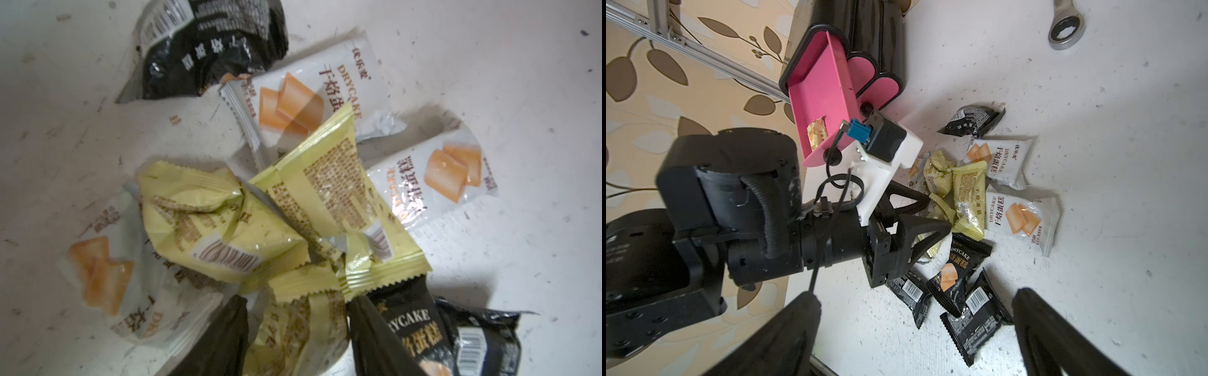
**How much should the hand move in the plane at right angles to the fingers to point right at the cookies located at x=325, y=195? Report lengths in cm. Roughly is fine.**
Go 1 centimeter to the right and 4 centimeters up.

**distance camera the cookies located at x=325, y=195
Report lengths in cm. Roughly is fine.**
9 centimeters or so.

